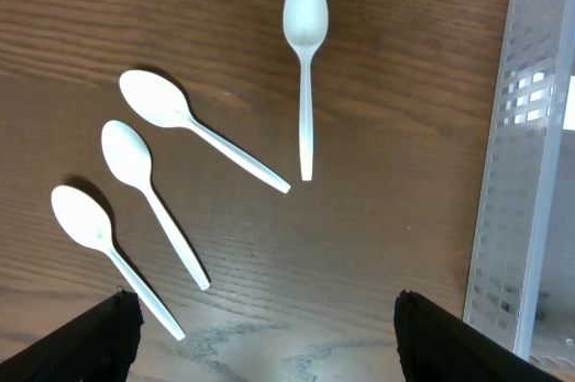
Input: I need to point straight at the white spoon seen at <306, 12>. How much left/right, how much up/down? I need it in m.
Output: 0.035 to the right / 0.071 up
Input: How far ahead of the fingertips is the white spoon seen at <306, 12>, measured along the gripper's pointing direction? I need it in m. Number only.
Output: 0.253
